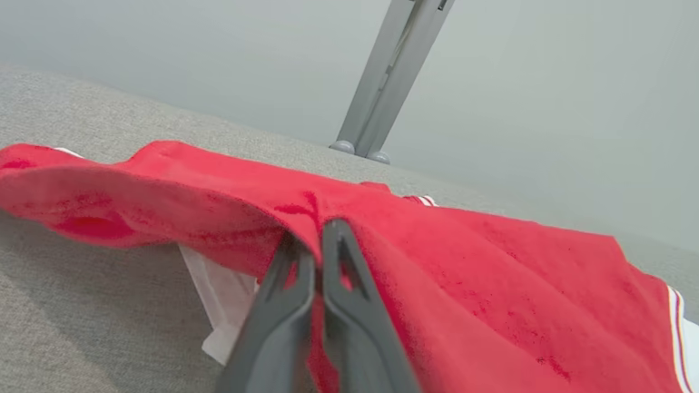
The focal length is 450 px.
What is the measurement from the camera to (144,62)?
588mm

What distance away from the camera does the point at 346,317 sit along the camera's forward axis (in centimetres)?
7.8

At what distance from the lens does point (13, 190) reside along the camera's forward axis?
0.583 ft

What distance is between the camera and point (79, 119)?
28.7 centimetres

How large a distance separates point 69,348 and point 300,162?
0.730ft

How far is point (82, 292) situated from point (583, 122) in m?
0.748

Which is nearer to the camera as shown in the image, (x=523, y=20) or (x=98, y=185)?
(x=98, y=185)

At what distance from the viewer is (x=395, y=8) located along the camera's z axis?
0.600 meters

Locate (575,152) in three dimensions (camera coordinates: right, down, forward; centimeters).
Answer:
(36.8, -7.1, 75.9)

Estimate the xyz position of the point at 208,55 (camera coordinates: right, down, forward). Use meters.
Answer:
(-0.193, -0.195, 0.597)

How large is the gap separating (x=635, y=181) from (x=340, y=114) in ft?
1.738

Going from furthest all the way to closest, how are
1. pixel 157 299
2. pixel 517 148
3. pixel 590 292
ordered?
pixel 517 148 > pixel 590 292 > pixel 157 299

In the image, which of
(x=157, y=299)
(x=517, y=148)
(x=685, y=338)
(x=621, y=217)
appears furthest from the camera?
(x=621, y=217)

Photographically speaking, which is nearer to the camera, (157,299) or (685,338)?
(157,299)

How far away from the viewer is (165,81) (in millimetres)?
606

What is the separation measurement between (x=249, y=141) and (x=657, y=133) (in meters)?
0.709

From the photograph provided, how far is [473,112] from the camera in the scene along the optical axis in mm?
700

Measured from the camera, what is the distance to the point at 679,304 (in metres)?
0.319

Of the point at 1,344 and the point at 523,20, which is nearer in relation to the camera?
the point at 1,344

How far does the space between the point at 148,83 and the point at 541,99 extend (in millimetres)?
581

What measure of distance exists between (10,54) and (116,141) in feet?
1.433

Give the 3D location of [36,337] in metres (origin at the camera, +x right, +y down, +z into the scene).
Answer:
(-0.122, 0.055, 0.159)

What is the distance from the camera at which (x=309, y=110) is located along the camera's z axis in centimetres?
66.3
